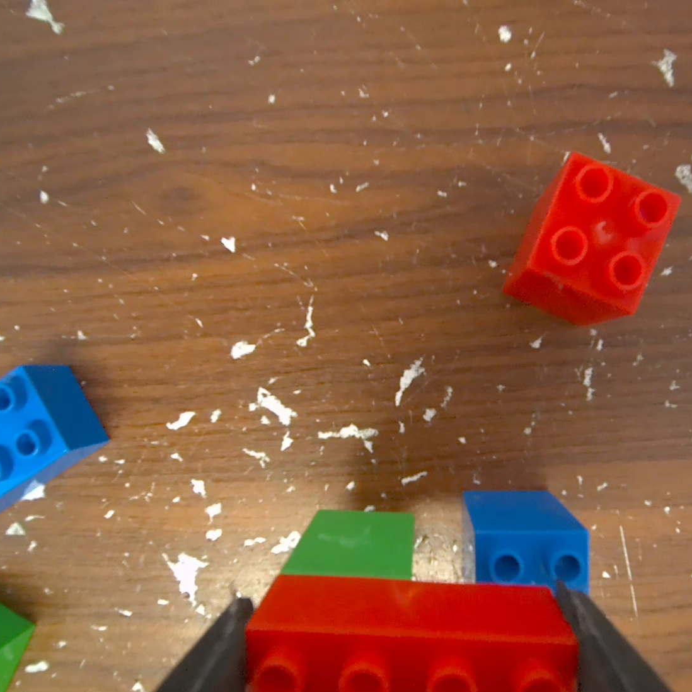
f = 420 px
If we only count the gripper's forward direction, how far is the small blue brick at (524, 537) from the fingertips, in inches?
1.0 inches
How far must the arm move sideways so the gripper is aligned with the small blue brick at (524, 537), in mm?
right 35 millimeters
